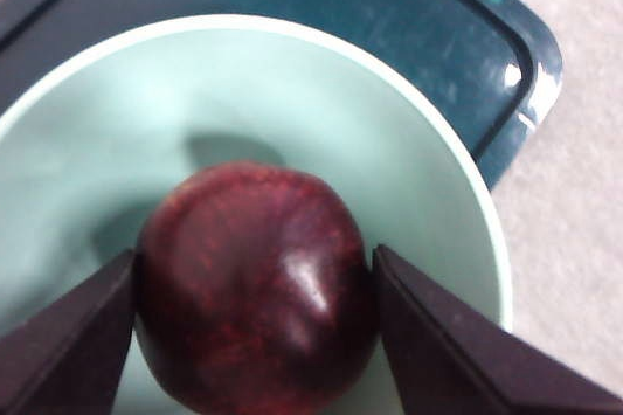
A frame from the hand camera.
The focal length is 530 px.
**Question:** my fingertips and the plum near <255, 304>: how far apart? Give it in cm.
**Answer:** 2.2 centimetres.

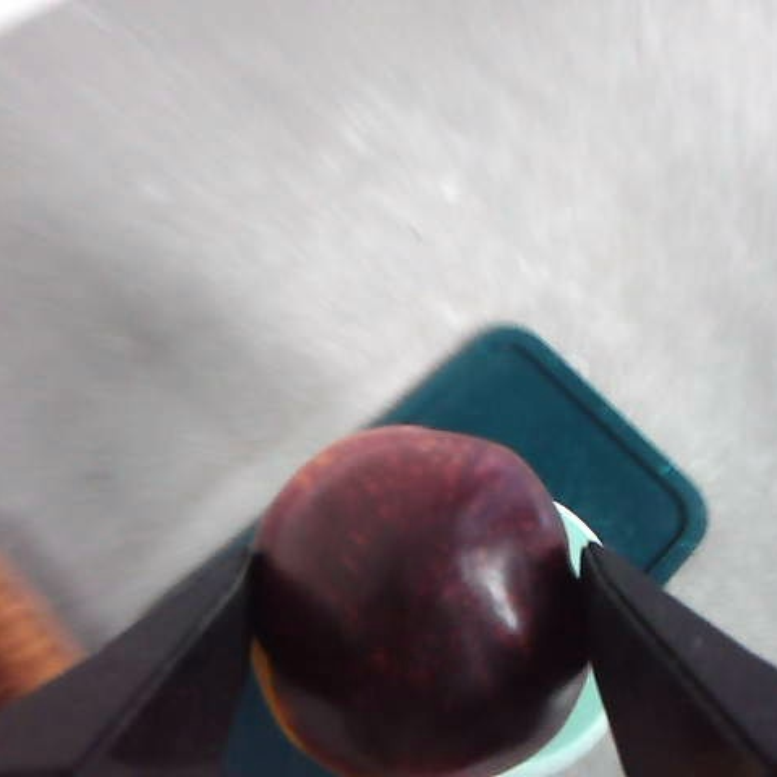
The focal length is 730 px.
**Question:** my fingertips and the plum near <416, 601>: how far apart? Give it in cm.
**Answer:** 2.1 centimetres.

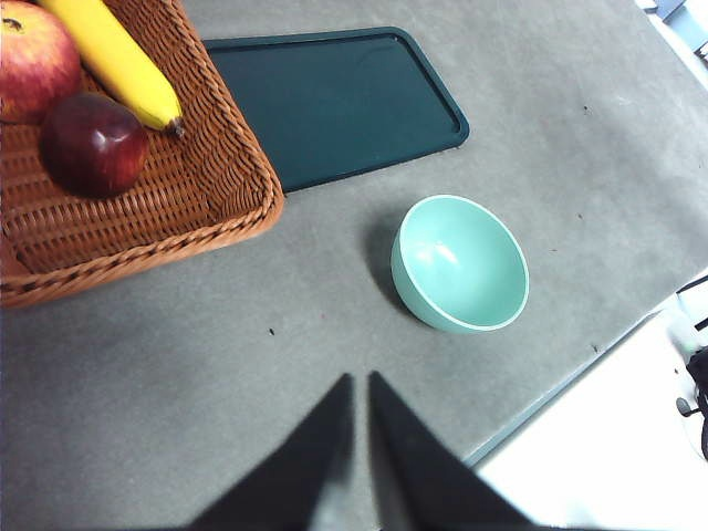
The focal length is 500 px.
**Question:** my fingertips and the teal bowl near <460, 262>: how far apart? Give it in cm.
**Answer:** 35.1 centimetres.

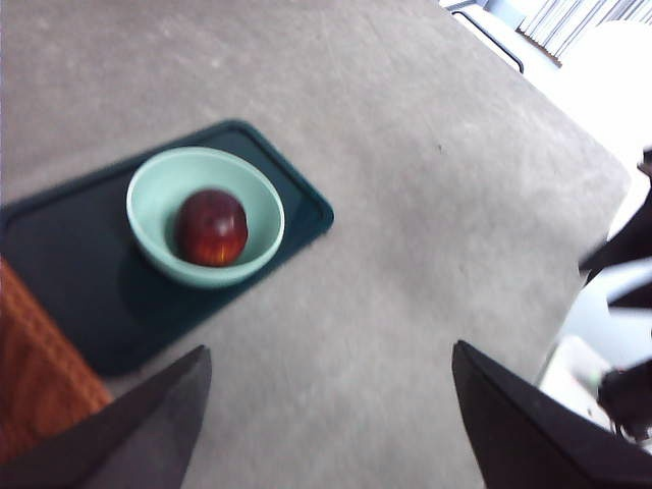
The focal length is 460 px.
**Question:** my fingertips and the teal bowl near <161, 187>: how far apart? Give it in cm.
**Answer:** 31.6 centimetres.

